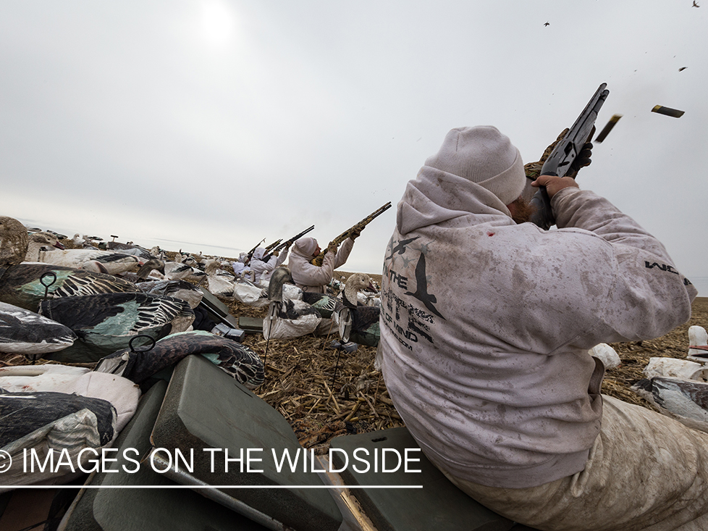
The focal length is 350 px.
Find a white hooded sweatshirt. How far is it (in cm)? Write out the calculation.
Location: (514, 325)
Edge pixels: (436, 464), (585, 190)
Span in the image = sqrt((585 - 436)**2 + (464 - 190)**2) = 312 px
True span ~ 65.1 cm
Depth = focal length * true span / span in the image = 350 * 65.1 / 312 = 73.0 cm
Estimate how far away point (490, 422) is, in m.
0.739
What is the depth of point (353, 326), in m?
1.634
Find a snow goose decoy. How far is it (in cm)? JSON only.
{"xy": [40, 283], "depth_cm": 138.6}
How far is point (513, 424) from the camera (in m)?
0.729
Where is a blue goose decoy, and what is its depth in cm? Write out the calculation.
Location: (182, 348)
Edge pixels: (97, 363), (260, 358)
Span in the image = sqrt((260 - 97)**2 + (363 - 358)**2) = 163 px
True span ~ 44.7 cm
Depth = focal length * true span / span in the image = 350 * 44.7 / 163 = 96.0 cm
